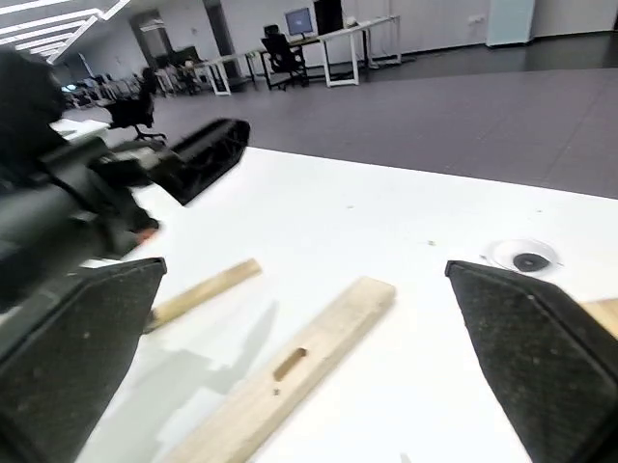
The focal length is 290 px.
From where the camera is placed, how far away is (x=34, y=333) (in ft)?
0.170

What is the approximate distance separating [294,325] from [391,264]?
0.397 ft

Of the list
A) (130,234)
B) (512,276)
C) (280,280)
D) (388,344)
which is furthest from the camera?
(280,280)

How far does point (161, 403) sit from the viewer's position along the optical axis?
0.785 ft

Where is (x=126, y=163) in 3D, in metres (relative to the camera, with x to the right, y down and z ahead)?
(-0.095, -0.045, 0.155)

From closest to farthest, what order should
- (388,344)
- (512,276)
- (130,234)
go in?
(512,276) < (130,234) < (388,344)

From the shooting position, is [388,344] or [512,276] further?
[388,344]

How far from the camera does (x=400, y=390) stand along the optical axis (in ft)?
0.677

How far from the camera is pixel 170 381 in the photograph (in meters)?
0.255

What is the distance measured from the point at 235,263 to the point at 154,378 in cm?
15.3

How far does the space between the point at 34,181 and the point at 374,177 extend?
421 millimetres

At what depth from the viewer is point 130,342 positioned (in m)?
0.081

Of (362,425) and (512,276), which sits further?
(362,425)

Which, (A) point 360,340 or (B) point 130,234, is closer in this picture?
(B) point 130,234

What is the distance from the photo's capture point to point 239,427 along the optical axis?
0.195 meters

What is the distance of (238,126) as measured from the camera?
0.189 metres

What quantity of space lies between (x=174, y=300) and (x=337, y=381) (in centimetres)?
20.8

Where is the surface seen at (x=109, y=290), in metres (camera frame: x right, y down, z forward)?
(-0.048, 0.010, 0.071)

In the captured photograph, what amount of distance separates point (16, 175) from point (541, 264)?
1.271ft

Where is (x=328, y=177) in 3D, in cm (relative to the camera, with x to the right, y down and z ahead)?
(3.8, -12.6, 51.6)

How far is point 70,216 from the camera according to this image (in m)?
0.156

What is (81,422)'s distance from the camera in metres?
0.062

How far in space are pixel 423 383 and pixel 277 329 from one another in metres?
0.131
